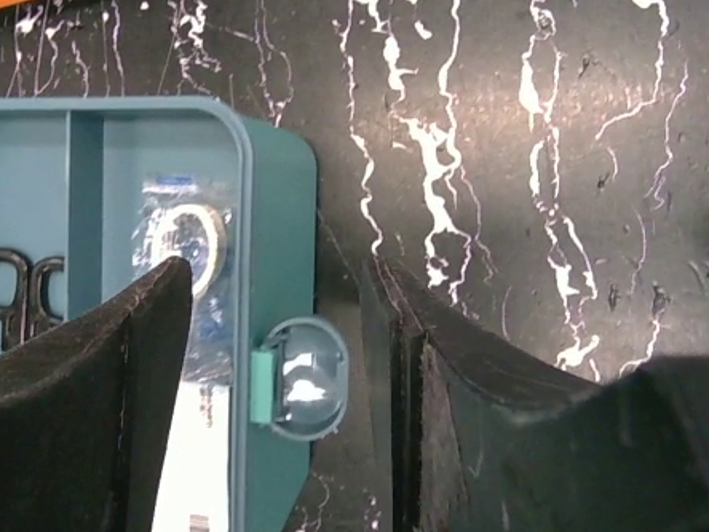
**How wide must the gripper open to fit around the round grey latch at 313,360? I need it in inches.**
I'd say 1.1 in.

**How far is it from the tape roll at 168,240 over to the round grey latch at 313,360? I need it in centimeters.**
roughly 7.5 cm

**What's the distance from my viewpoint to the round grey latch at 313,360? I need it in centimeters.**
Close to 24.8 cm.

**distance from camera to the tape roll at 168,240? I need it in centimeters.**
About 25.1 cm from the camera.

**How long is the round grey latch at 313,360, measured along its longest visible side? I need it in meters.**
I'd put the round grey latch at 313,360 at 0.048 m.

